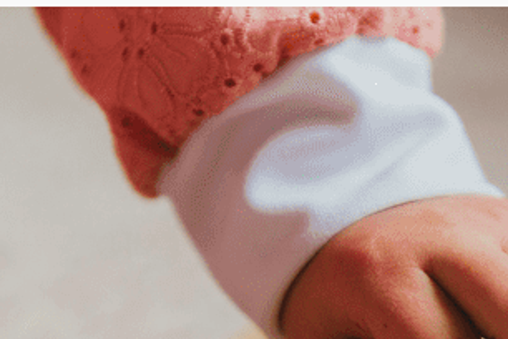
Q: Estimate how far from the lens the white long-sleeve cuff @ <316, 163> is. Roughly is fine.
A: 44 cm
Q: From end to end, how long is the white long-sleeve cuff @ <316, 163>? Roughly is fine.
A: 6 cm
